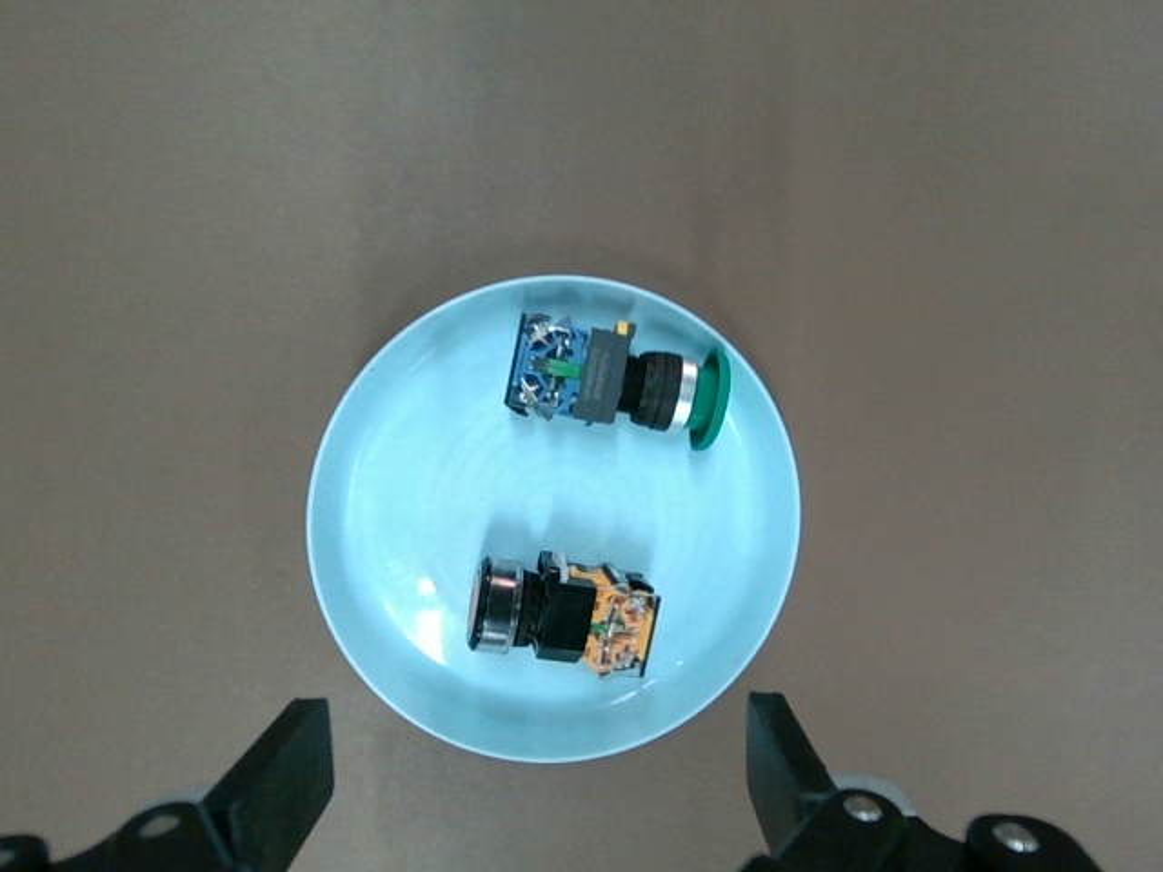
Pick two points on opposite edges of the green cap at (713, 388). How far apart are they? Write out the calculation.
Real size ~ 3.6 cm
Endpoints: (698, 450), (722, 353)
Size in pixels = sqrt((722 - 698)**2 + (450 - 353)**2) = 100 px
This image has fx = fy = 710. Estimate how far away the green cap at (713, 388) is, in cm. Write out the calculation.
Distance from the camera = focal length * real size / size in pixels = 710 * 3.6 / 100 = 25.6 cm
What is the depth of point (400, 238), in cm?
26.2
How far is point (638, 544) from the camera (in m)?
0.283
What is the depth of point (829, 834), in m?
0.099
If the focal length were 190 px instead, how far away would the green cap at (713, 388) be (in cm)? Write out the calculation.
Distance from the camera = focal length * real size / size in pixels = 190 * 3.6 / 100 = 6.8 cm
